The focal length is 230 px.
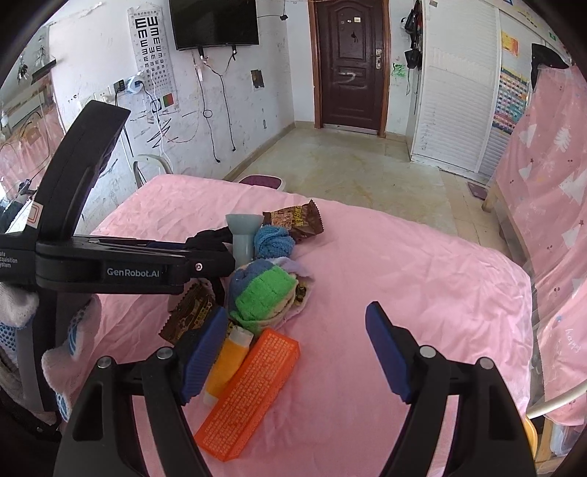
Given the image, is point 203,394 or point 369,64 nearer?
point 203,394

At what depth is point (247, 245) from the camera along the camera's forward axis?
7.24 inches

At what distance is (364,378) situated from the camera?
12.7cm

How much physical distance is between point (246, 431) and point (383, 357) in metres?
0.088

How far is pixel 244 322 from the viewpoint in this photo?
139 mm

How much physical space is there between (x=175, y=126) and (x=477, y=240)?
2.096 meters

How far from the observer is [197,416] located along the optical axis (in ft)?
0.366

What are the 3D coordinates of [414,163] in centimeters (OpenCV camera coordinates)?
(119.7, -86.0, 190.2)

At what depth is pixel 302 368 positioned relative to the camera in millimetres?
137

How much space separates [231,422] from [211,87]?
5.667ft

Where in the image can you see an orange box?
[249, 396]

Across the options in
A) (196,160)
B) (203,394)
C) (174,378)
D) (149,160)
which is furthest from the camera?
(196,160)

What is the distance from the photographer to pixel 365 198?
1.532 m

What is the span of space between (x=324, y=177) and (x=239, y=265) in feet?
5.572

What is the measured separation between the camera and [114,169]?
0.784 metres

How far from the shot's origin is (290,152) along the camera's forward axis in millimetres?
2104

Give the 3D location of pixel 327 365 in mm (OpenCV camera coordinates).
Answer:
(22, 78, 137)

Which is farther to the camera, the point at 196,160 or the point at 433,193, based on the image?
the point at 433,193
